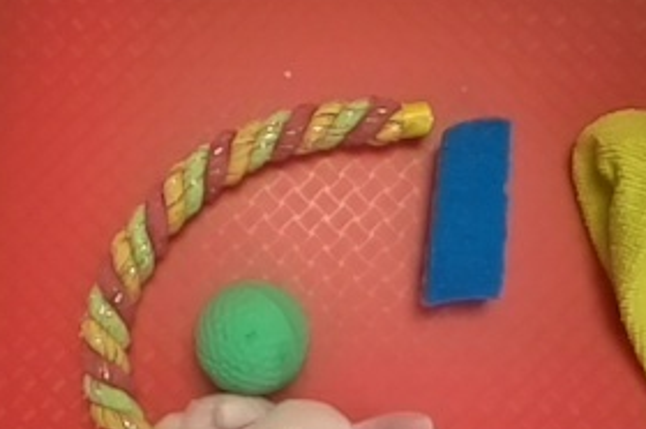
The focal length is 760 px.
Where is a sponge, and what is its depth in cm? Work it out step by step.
Position in the image: (469, 194)
Endpoints: (461, 299), (479, 120)
Size in the image = √((479 - 461)² + (299 - 120)²) = 180 px
True size ≈ 6.8 cm
Distance from the camera = focal length · true size / size in the image = 760 · 6.8 / 180 = 28.7 cm
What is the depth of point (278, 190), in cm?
29.7
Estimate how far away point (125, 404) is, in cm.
28.2
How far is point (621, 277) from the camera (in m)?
0.285
